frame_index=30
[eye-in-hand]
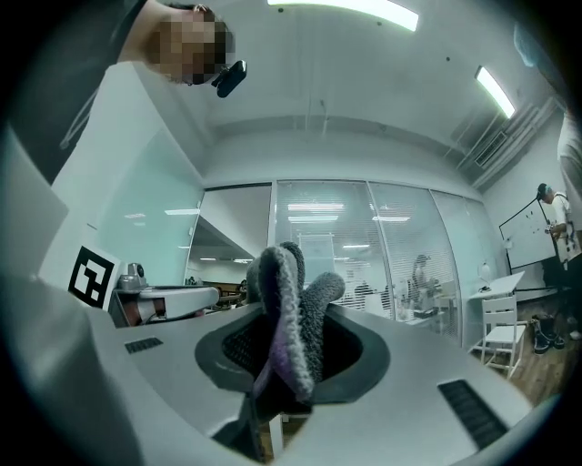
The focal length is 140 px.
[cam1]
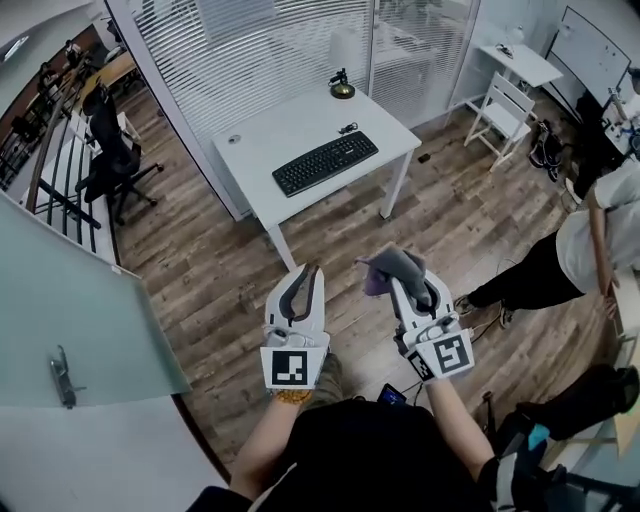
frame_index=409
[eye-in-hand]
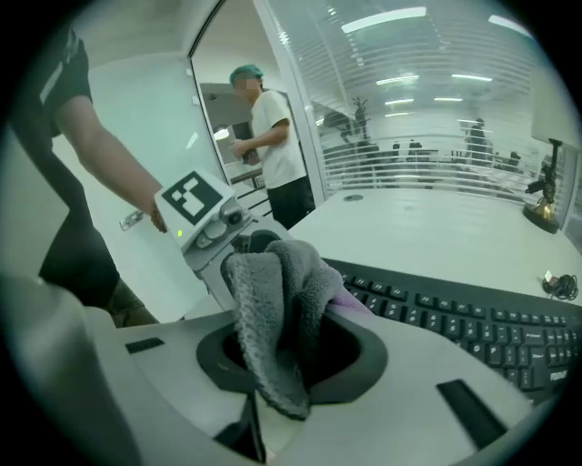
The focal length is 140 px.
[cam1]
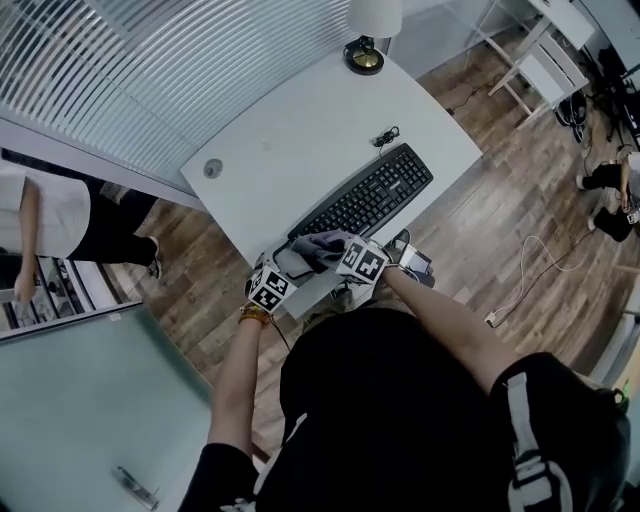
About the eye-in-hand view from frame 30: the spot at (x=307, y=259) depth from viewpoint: 1.19 metres
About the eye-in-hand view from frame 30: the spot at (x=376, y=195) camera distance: 1.40 metres
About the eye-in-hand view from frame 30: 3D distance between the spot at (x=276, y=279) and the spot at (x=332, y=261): 1.17 metres
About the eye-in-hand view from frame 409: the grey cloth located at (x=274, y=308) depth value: 0.07 metres
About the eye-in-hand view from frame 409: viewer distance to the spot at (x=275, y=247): 0.09 metres
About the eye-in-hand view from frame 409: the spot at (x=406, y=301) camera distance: 0.10 metres
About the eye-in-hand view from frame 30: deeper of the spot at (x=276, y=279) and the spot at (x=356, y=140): the spot at (x=356, y=140)
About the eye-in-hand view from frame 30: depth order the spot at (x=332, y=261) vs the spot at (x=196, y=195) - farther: the spot at (x=196, y=195)
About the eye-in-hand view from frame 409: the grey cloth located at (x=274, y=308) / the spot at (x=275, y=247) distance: 0.04 metres
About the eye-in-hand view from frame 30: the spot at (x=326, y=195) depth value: 1.42 metres
